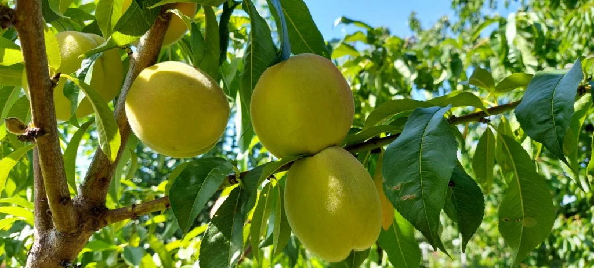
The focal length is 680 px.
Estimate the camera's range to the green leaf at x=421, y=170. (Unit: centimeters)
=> 40.8
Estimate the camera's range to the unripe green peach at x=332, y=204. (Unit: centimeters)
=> 46.3
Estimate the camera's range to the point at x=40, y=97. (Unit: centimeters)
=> 42.4
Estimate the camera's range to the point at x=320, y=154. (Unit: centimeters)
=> 49.3
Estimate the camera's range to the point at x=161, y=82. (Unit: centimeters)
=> 50.7
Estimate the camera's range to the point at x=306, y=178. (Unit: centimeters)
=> 48.0
